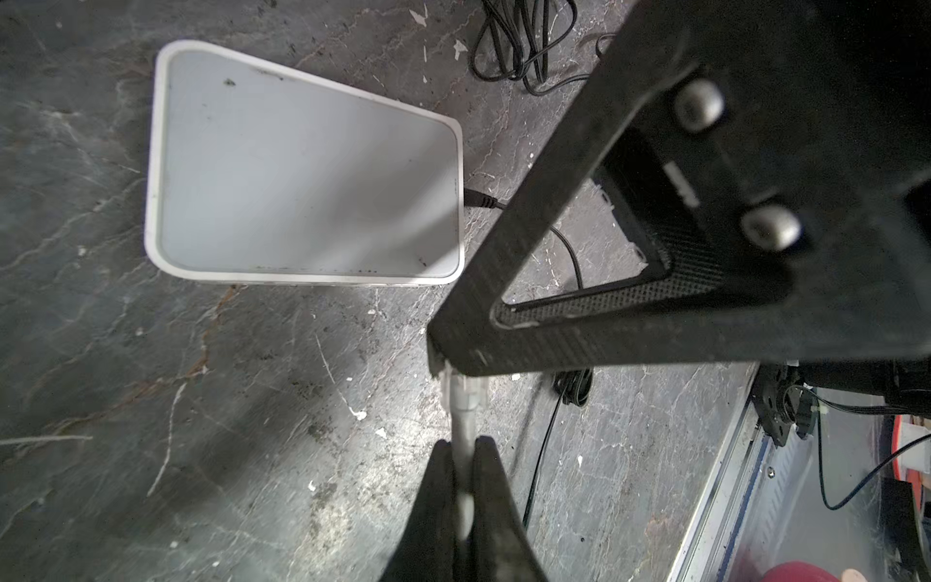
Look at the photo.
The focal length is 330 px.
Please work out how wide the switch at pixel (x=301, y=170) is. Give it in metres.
About 0.070 m across.
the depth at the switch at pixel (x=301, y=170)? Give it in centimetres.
It's 11.2 cm away.
